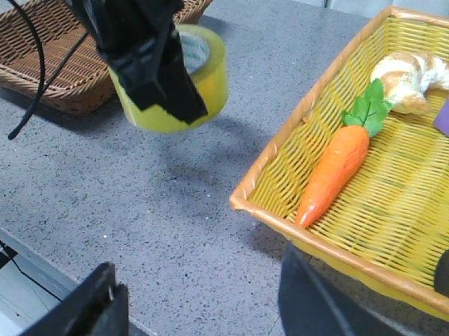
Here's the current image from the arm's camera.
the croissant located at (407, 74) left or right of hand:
right
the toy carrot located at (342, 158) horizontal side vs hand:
right
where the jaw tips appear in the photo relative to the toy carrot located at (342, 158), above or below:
below
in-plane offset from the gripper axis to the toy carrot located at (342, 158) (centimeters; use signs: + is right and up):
[14.2, -4.4]
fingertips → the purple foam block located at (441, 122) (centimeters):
43.5
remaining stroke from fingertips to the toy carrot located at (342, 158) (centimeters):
27.2
